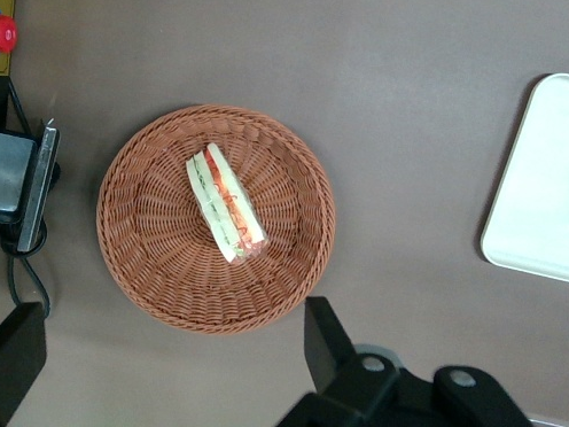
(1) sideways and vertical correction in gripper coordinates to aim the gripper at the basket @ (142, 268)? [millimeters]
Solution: left 108 mm and down 161 mm
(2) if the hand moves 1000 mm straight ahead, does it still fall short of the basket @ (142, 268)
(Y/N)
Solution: N
